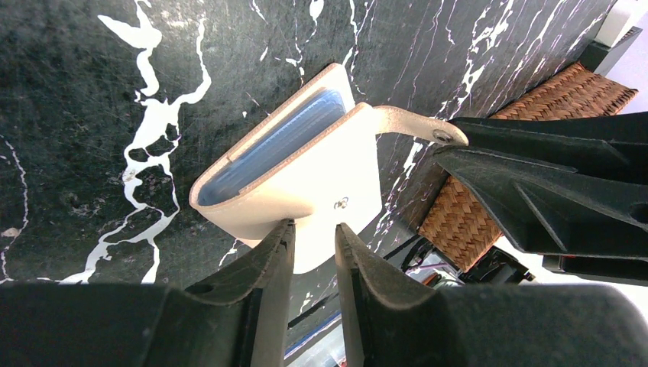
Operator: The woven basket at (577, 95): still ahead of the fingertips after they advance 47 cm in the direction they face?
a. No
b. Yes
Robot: a. No
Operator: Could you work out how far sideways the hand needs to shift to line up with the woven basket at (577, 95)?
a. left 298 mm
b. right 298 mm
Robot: b. right 298 mm
